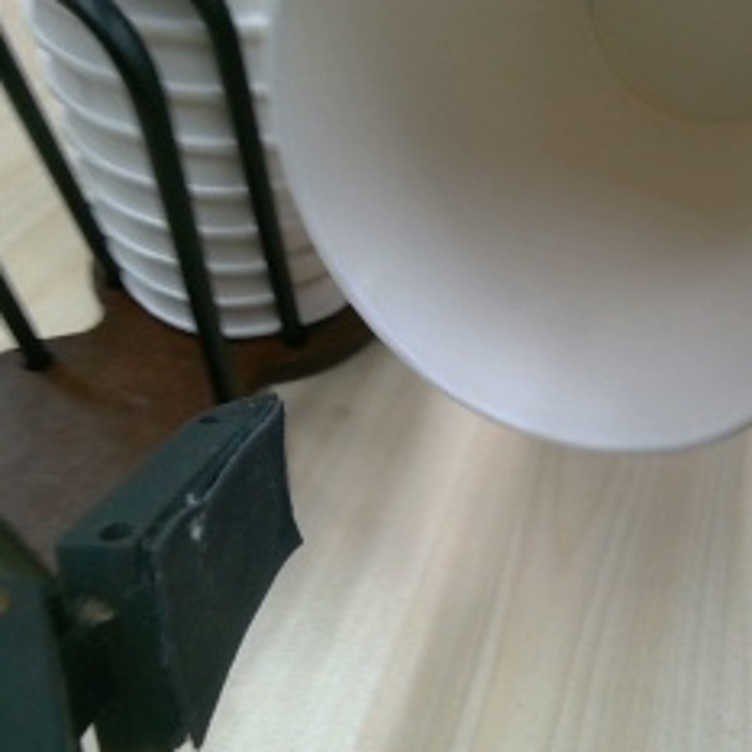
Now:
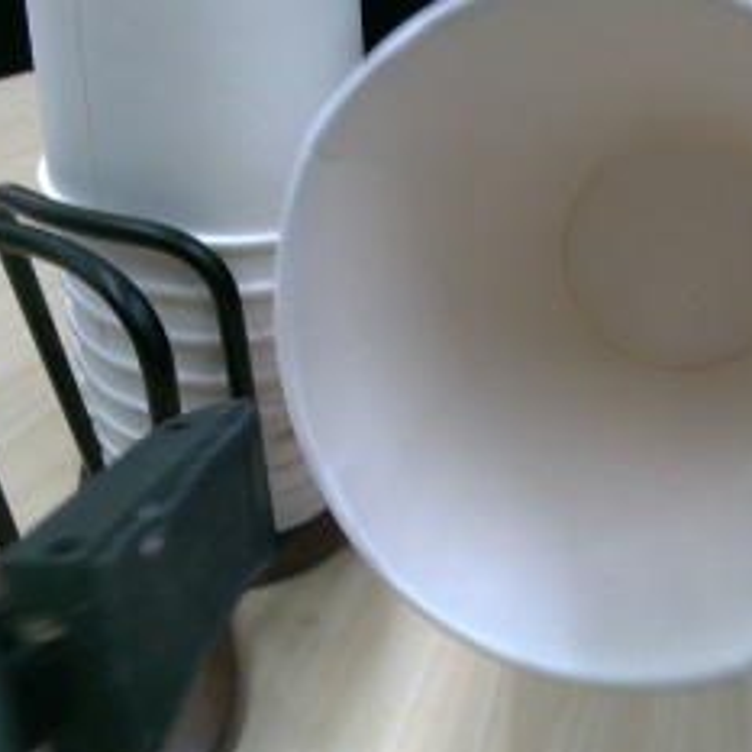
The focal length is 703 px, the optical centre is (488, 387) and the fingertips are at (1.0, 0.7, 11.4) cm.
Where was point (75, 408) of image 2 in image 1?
[72, 194]
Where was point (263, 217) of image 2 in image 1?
out of view
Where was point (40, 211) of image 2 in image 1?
out of view
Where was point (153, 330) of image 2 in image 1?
[151, 84]
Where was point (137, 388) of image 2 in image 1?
[137, 159]
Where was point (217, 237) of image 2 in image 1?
out of view
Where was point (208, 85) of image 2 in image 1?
out of view
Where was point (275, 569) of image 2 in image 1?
[305, 365]
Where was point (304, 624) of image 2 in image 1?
[337, 417]
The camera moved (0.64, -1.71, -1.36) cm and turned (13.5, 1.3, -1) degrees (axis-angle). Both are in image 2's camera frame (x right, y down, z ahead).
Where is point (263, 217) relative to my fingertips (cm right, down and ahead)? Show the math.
In image 1: out of view, so can't triangulate
Estimated depth: about 16.9 cm
Right of the camera = (x - centre x) * depth / focal length = (263 - 488) * 16.9 / 703 = -5.4 cm
Down from the camera = (y - centre y) * depth / focal length = (217 - 387) * 16.9 / 703 = -4.1 cm
Offset = (right, down, depth) - fingertips = (-5.4, -4.1, 16.9) - (1.0, 0.7, 11.4) = (-6.4, -4.8, 5.5) cm
Would the fingertips close on that exact spot? no
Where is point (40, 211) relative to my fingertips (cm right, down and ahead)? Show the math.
In image 1: out of view, so can't triangulate
Estimated depth: about 16.1 cm
Right of the camera: about -10.4 cm
Down from the camera: about -4.1 cm
Offset = (right, down, depth) - fingertips = (-10.4, -4.1, 16.1) - (1.0, 0.7, 11.4) = (-11.4, -4.8, 4.7) cm
Would the fingertips close on that exact spot? no
